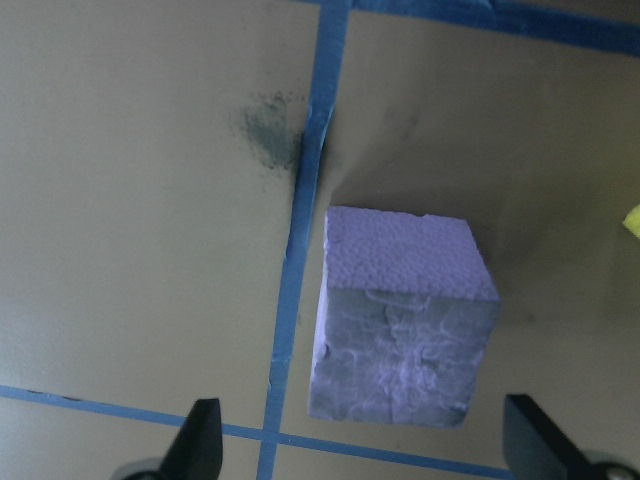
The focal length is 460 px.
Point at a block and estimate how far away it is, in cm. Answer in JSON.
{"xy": [410, 304], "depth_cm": 15.0}
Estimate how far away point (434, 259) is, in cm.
16.8
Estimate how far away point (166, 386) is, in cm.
26.4
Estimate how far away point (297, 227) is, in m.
0.206
